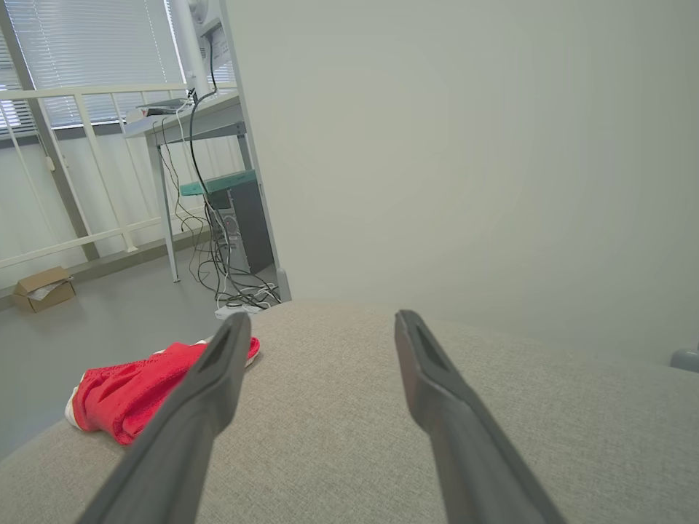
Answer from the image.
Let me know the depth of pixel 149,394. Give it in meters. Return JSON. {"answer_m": 0.285}
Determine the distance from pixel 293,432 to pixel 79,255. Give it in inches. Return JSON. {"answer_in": 105.3}
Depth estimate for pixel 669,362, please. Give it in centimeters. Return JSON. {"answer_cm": 54.6}
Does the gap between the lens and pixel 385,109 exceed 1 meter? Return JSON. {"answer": false}
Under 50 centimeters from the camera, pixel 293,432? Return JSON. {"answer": true}
